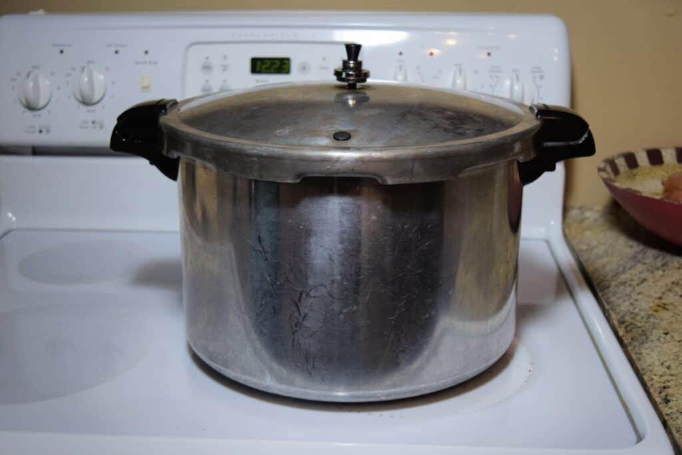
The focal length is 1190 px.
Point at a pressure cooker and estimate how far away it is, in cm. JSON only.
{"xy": [349, 228], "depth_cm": 98.0}
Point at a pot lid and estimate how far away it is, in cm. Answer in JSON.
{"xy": [349, 130], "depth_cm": 99.6}
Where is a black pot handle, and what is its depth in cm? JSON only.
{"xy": [145, 135], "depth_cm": 110.4}
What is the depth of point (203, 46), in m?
1.443
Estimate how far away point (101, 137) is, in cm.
144.6
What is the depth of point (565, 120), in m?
1.103
